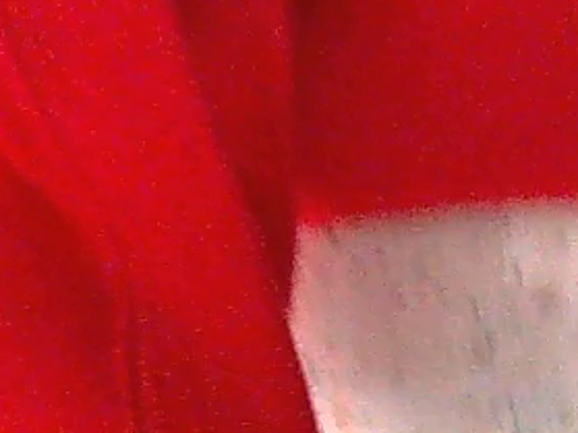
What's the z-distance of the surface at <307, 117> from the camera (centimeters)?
14.8 centimeters.

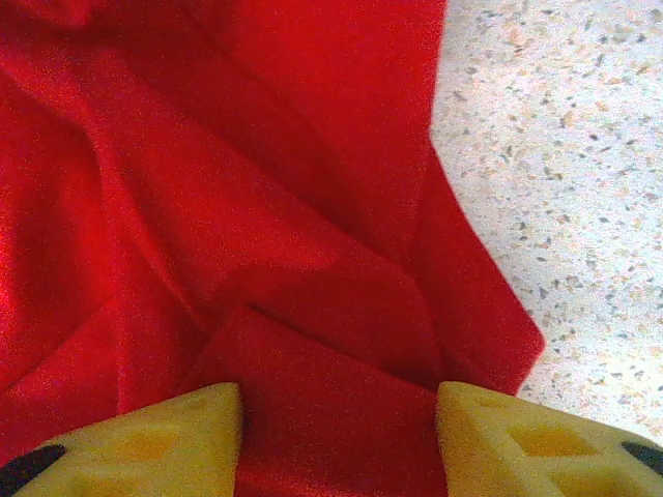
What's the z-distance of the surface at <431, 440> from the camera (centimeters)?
9.4 centimeters.

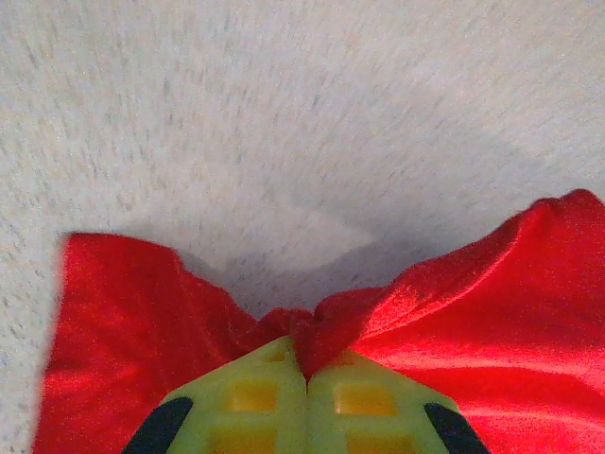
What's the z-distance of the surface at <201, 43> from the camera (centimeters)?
25.6 centimeters.

